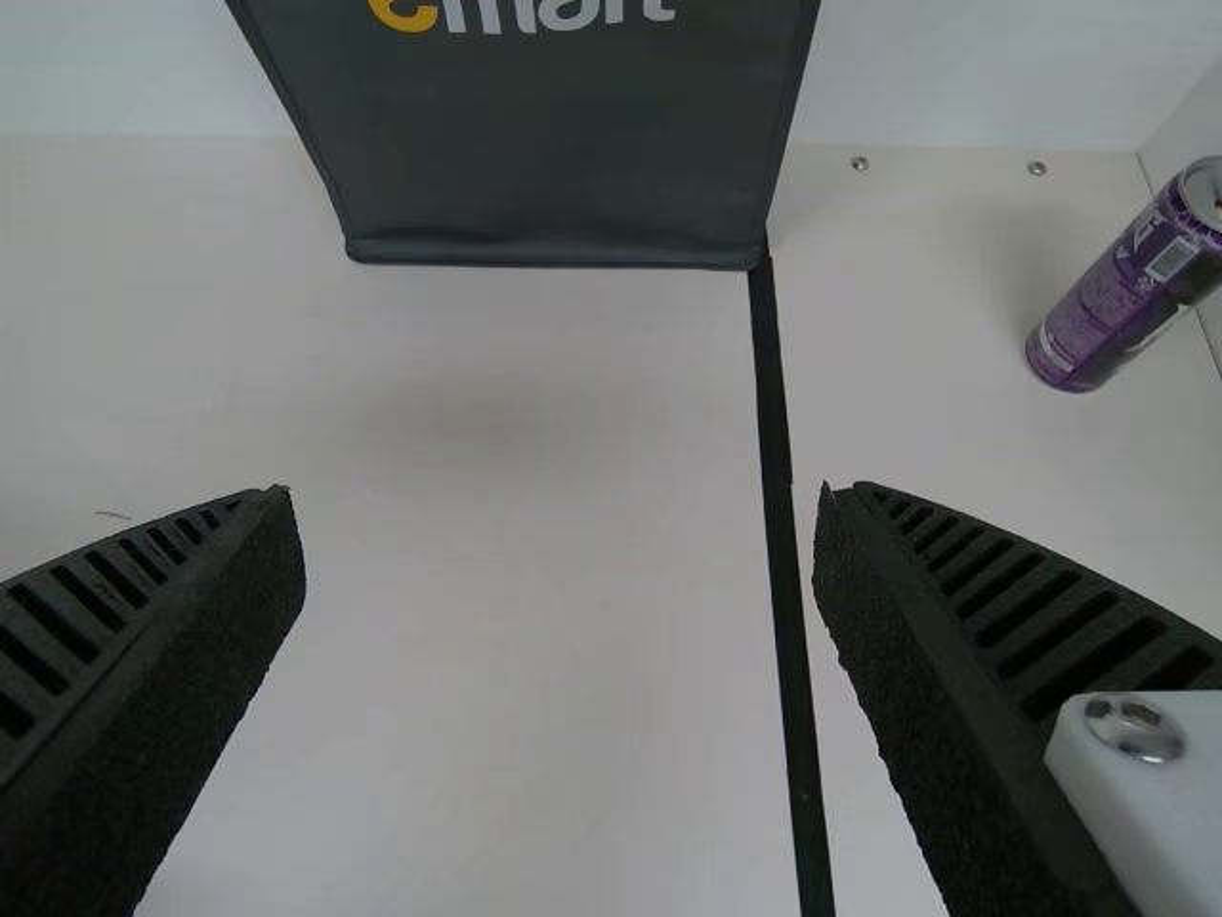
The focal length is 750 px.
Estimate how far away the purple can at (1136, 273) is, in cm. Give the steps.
Real size ≈ 5.4 cm
Opposite edges: (1107, 247), (1181, 313)
Apparent size = sqrt((1181 - 1107)^2 + (313 - 247)^2) = 99 px
Distance = focal length * real size / apparent size = 750 * 5.4 / 99 = 40.9 cm
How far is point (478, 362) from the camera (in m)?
0.51
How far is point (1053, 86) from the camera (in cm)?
55.2
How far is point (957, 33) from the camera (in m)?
0.52
